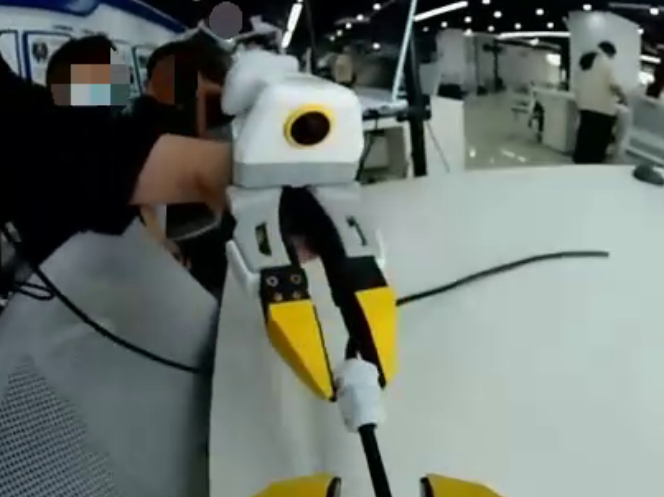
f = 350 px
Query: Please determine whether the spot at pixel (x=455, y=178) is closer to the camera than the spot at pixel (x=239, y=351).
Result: no
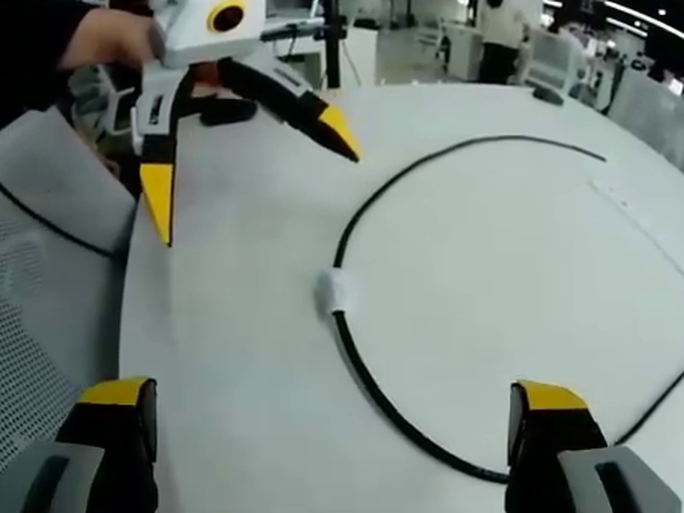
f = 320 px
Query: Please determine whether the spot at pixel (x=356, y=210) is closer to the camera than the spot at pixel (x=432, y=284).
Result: no
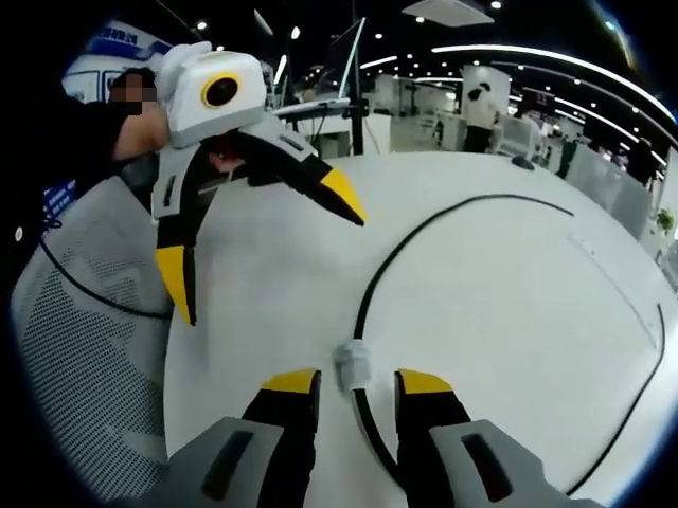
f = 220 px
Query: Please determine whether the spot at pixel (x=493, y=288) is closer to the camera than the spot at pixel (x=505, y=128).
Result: yes
